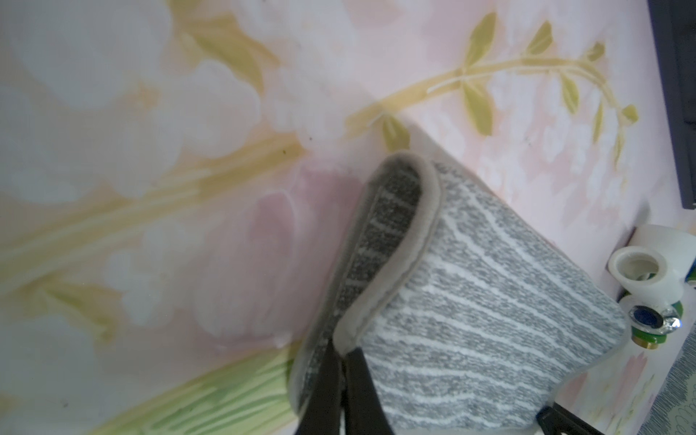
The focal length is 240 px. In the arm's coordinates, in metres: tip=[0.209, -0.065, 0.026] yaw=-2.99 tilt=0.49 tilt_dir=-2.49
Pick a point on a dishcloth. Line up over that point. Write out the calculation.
Dishcloth: at (471, 320)
Spot straight below the gripper: (332, 329)
Error right in the picture ~ 0.071 m
Error up in the picture ~ -0.010 m (as if seen from straight overhead; perspective puts the point's pixel above the landing spot)
Picture right, in the arm's axes = (cos(yaw), sin(yaw)) = (cos(-2.99), sin(-2.99)) = (-0.989, -0.151)
Picture up, in the arm's axes = (-sin(yaw), cos(yaw)) = (0.151, -0.989)
Move = error right * picture right + error up * picture up = 0.071 * (-0.989, -0.151) + (-0.010) * (0.151, -0.989) = (-0.072, -0.001) m
New position = tip + move = (0.209, -0.065) + (-0.072, -0.001) = (0.137, -0.066) m
Length of the move = sqrt((-0.072)**2 + (-0.001)**2) = 0.072 m
Already lined up (within 0.02 m)? 0.072 >= 0.02, so no
